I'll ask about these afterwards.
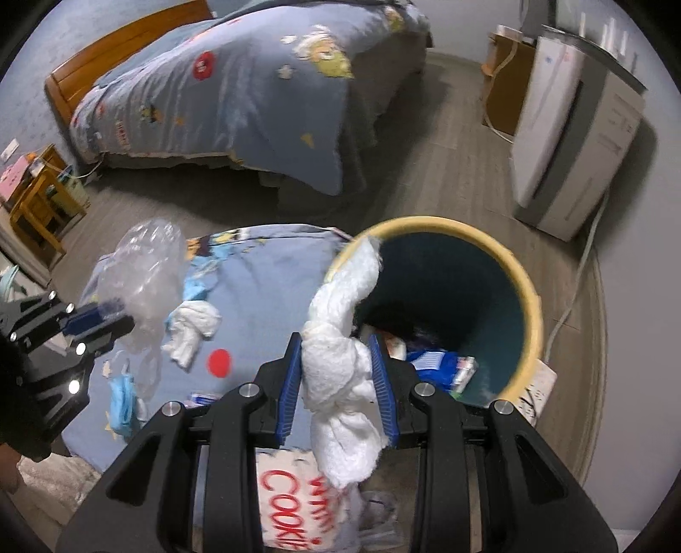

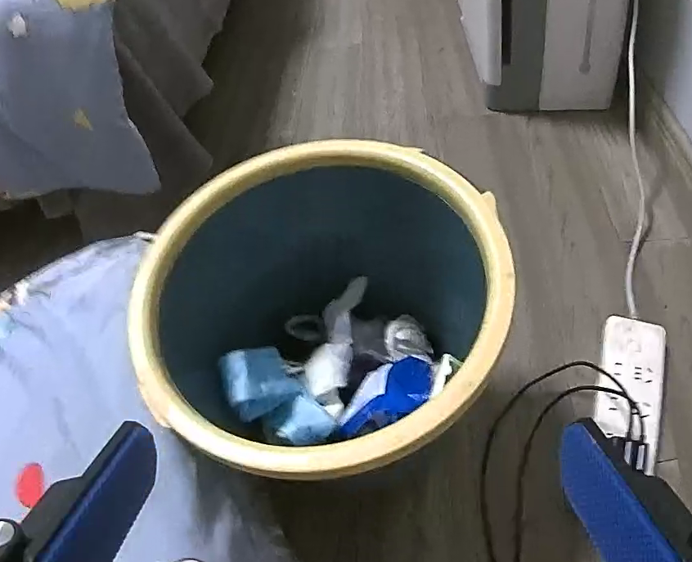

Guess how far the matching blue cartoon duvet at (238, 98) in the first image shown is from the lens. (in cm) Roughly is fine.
41
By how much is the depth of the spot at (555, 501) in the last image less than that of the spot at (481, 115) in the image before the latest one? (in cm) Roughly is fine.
58
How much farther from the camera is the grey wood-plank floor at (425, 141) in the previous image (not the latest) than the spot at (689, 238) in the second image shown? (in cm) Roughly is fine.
28
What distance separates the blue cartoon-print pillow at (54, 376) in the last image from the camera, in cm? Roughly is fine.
34
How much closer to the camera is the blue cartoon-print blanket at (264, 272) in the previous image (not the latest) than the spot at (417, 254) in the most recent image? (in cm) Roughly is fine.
11
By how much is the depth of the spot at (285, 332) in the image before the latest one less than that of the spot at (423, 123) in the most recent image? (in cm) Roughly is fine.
53
